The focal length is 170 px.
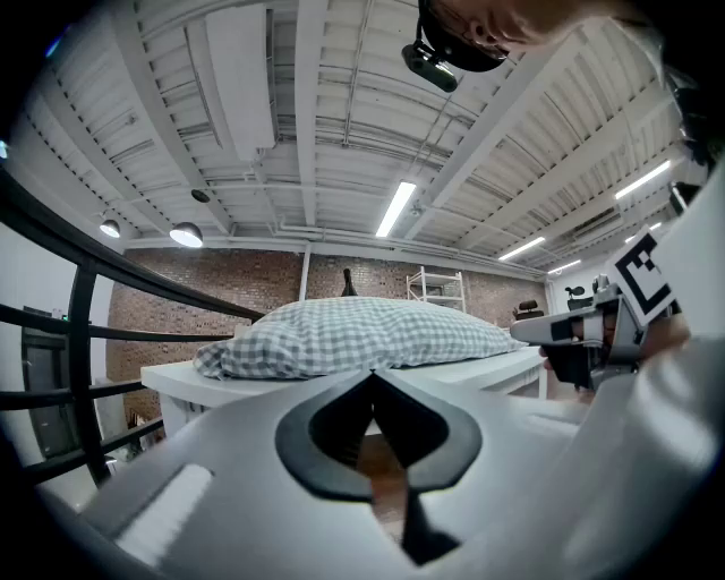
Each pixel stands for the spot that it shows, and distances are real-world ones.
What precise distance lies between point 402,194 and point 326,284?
2104 mm

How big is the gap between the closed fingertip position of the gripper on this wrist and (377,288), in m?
3.326

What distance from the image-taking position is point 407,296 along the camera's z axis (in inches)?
138.63

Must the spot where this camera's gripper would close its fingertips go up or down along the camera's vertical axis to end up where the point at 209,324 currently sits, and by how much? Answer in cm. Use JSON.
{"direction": "down", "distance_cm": 68.8}

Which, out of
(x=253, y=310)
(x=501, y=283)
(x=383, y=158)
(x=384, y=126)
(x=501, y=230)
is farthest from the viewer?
(x=501, y=283)

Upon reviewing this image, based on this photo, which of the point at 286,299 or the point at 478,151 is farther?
the point at 286,299

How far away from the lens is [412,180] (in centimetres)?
228.3

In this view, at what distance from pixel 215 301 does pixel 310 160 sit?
1875 mm

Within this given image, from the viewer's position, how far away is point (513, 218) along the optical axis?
238.8cm

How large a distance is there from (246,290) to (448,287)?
425.9 cm

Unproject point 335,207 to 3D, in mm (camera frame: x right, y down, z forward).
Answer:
(-565, -1387, 2896)

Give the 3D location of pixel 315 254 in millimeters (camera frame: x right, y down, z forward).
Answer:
(-1042, -619, 3334)

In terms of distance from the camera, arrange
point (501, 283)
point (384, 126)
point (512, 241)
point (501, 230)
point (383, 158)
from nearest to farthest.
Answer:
point (384, 126) → point (383, 158) → point (501, 230) → point (512, 241) → point (501, 283)

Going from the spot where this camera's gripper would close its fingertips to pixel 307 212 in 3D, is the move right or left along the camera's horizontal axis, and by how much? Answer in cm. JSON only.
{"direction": "left", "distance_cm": 98.5}

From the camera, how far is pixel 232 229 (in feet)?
9.861

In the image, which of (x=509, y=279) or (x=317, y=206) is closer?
(x=317, y=206)

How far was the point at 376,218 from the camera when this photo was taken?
10.394 feet

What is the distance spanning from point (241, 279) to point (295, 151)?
2458 millimetres

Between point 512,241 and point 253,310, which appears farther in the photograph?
point 512,241

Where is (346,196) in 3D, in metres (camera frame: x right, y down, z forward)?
(-0.352, -1.463, 2.635)

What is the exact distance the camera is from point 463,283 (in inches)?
153.94

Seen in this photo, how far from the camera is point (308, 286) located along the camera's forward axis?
314.4 cm

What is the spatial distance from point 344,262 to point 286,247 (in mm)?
1218

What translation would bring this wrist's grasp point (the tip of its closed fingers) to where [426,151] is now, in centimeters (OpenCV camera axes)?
(74.2, -175.9, 168.2)

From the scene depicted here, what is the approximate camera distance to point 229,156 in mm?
1638

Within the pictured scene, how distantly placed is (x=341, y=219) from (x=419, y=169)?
170.3 cm

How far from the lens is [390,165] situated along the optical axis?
2063 mm
